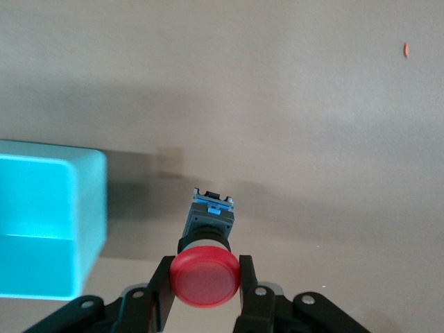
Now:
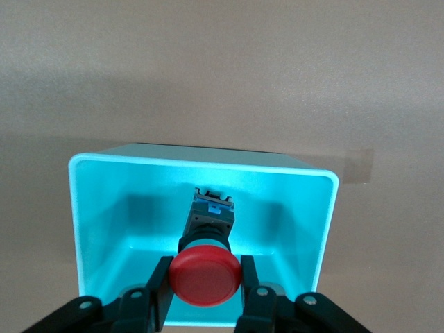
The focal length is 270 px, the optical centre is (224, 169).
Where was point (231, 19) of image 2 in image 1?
[31, 30]
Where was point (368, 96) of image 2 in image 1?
[167, 100]
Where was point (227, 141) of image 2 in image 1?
[44, 137]
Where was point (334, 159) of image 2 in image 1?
[144, 155]
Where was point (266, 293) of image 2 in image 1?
on the gripper
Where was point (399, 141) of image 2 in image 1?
[203, 141]
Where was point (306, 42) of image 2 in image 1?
[102, 51]
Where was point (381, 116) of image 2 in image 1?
[181, 118]
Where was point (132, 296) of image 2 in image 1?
on the gripper
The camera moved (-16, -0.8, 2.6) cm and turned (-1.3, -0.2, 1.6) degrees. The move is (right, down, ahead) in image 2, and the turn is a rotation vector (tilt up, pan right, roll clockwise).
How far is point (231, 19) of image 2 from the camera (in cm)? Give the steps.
In image 1: (31, 30)
Lens distortion: small
Without the rotation = (31, 30) rotated by (1.3, 0.2, -1.6) degrees = (26, 28)
Parallax in x = 26 - 231 = -205 px
Pixels from centre = 26 - 224 = -198 px
Depth = (focal length * move right - pixels from centre * move ahead) / parallax = (270 * (-16) - (-198) * 2.6) / (-205) = (-4320 - (-514.8)) / (-205) = -3805.2 / (-205) = 18.6 cm
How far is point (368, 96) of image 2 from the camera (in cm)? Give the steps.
In image 1: (167, 100)
Lens distortion: small
Without the rotation = (167, 100) rotated by (1.3, 0.2, -1.6) degrees = (166, 95)
Parallax in x = 166 - 368 = -202 px
Pixels from centre = 166 - 224 = -58 px
Depth = (focal length * move right - pixels from centre * move ahead) / parallax = (270 * (-16) - (-58) * 2.6) / (-202) = (-4320 - (-150.8)) / (-202) = -4169.2 / (-202) = 20.6 cm
